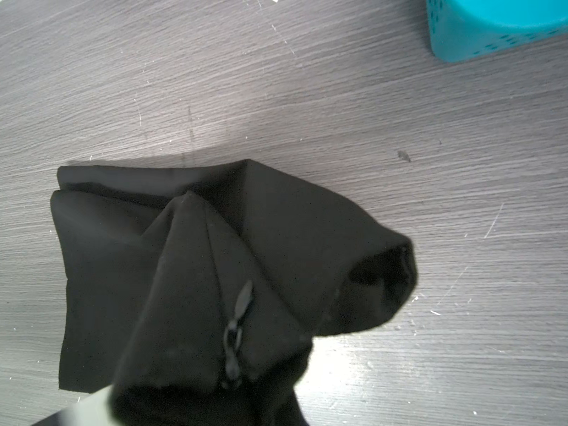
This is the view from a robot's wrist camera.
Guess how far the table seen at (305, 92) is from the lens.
22.4 centimetres.

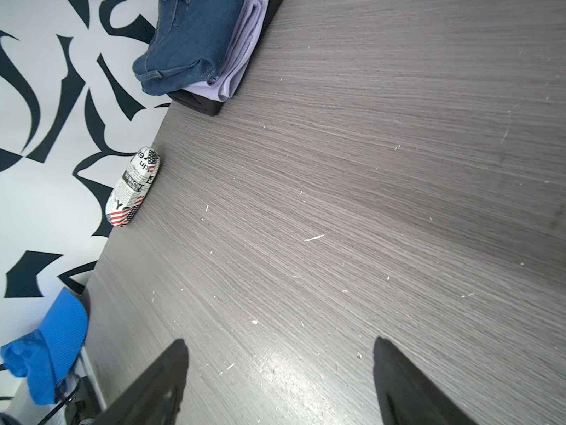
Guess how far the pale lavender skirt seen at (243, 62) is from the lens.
38.0 centimetres.

